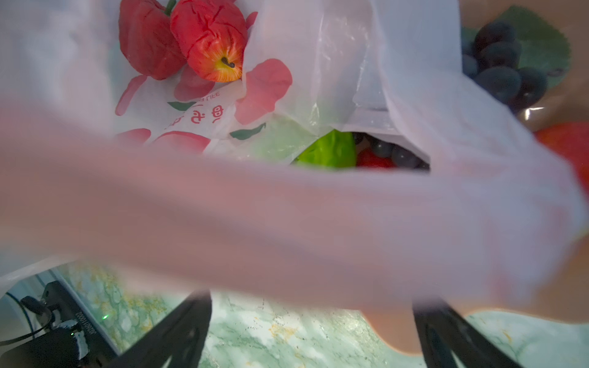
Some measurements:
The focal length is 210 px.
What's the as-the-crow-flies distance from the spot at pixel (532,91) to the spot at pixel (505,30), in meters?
0.043 m
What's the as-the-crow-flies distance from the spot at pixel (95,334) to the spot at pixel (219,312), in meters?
0.227 m
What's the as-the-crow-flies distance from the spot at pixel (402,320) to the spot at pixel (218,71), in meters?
0.250 m
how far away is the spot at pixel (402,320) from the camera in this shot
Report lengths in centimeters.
13.5 cm
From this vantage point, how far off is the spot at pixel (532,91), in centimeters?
9.4 cm
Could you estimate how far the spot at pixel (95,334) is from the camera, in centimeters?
30.5 cm
